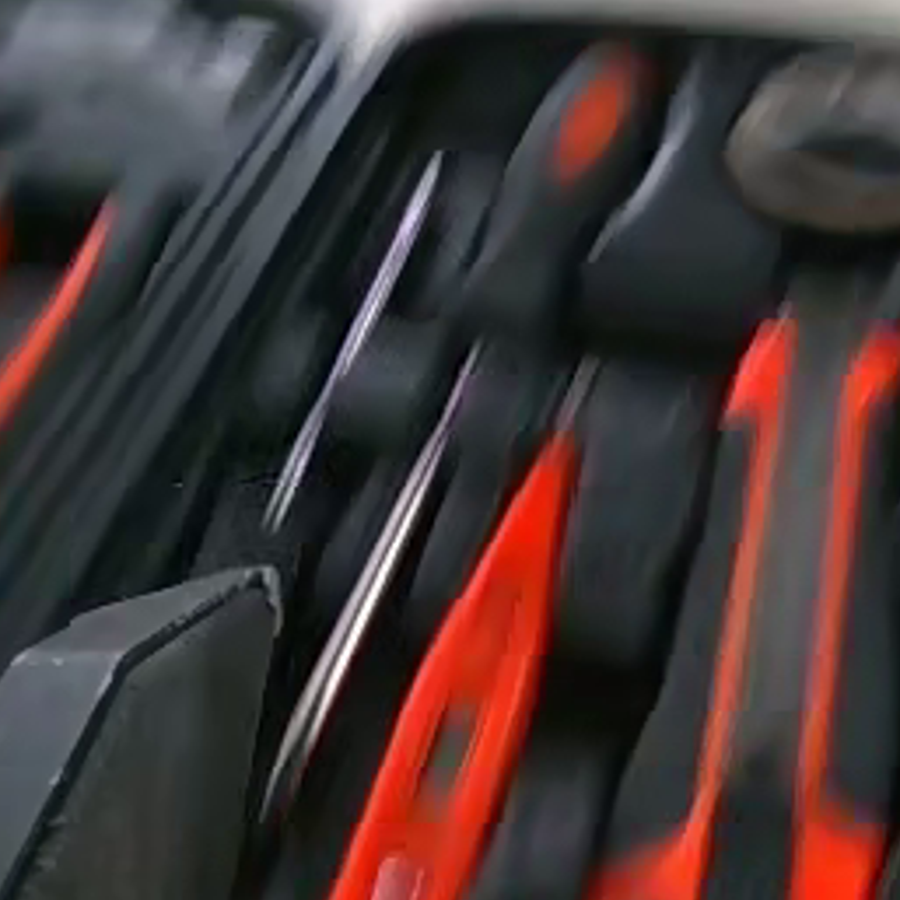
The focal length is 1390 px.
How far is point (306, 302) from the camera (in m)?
0.25
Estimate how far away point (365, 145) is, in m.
0.28
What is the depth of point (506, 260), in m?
0.25
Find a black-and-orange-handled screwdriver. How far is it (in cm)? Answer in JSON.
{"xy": [751, 803], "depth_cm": 18.3}
